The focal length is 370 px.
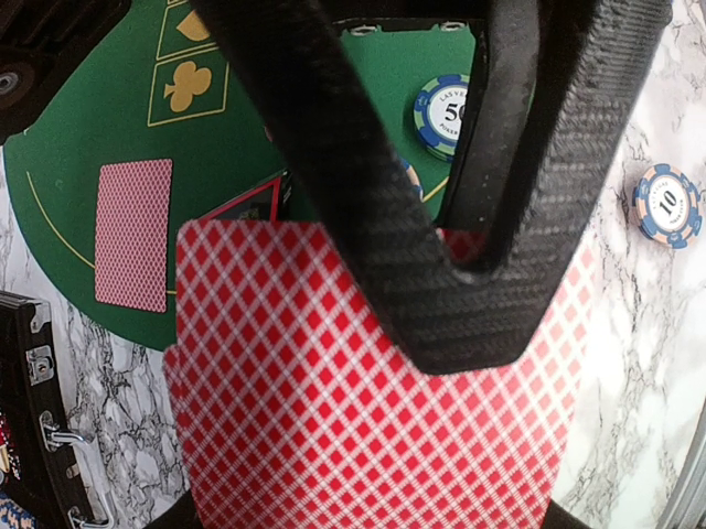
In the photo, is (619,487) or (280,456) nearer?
(280,456)

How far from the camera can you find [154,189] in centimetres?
18.9

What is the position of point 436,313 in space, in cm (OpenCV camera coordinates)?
(0.9, 0.5, 4.1)

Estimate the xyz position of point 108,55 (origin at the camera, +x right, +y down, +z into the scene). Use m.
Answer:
(-0.177, -0.152, 0.190)

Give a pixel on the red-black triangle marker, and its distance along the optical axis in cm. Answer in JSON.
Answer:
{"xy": [248, 204], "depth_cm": 17.0}

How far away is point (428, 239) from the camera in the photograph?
38 millimetres

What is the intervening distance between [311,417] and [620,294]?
174 millimetres

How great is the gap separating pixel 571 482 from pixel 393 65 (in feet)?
0.81

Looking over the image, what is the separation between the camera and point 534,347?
1.90 inches

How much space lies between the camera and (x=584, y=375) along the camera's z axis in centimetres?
16.2

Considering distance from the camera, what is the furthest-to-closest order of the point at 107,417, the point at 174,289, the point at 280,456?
the point at 107,417 > the point at 174,289 > the point at 280,456

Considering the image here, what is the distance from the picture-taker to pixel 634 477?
160 millimetres

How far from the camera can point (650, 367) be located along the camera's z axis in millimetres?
156

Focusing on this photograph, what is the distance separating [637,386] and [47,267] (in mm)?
393

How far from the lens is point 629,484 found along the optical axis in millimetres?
161

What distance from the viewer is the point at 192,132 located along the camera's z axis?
0.18 metres

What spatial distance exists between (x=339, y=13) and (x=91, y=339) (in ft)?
0.84

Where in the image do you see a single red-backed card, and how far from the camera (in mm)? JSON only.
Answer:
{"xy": [132, 233], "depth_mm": 193}

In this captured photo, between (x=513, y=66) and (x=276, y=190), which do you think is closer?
(x=513, y=66)
